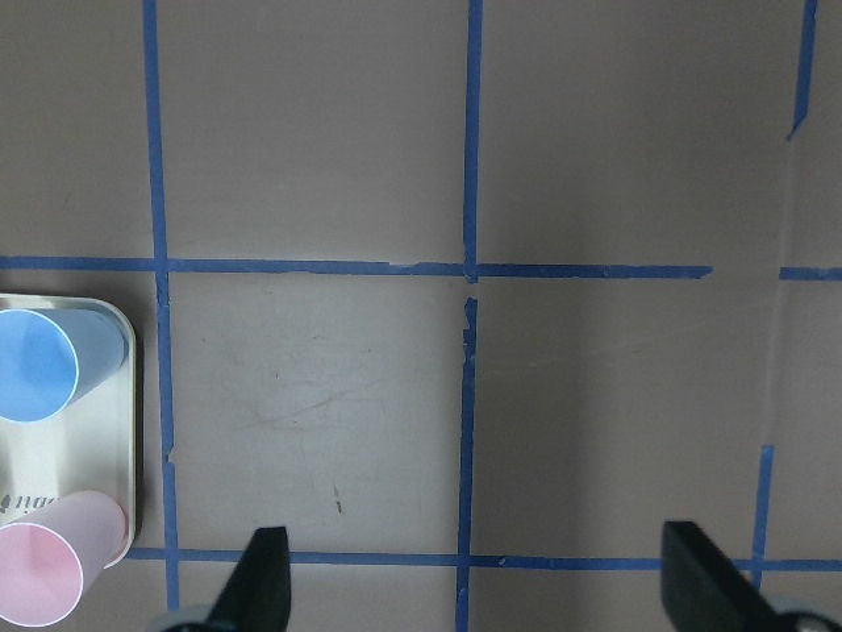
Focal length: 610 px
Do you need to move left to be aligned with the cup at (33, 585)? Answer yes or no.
yes
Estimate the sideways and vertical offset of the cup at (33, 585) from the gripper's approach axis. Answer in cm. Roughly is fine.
left 30, then down 17
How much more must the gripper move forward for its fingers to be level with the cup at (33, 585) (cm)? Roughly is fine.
27
